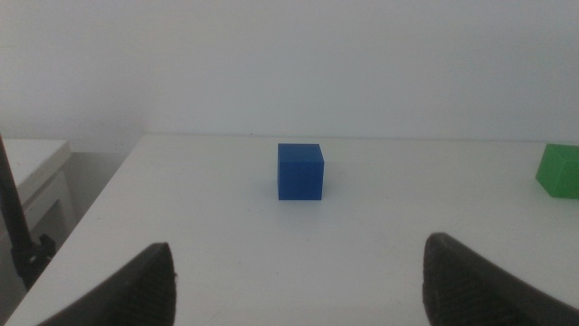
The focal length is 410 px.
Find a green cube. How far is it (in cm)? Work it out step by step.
Position in the image: (557, 173)
Endpoints: (557, 145), (557, 196)
Span in pixels = 196 - 145 = 51 px
Physical span ~ 6.6 cm
Depth = focal length * physical span / span in pixels = 410 * 6.6 / 51 = 53.1 cm
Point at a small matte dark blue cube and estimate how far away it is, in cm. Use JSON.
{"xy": [300, 158], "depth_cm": 47.4}
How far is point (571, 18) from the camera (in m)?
0.575
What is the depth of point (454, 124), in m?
0.646
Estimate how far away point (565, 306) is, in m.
0.078
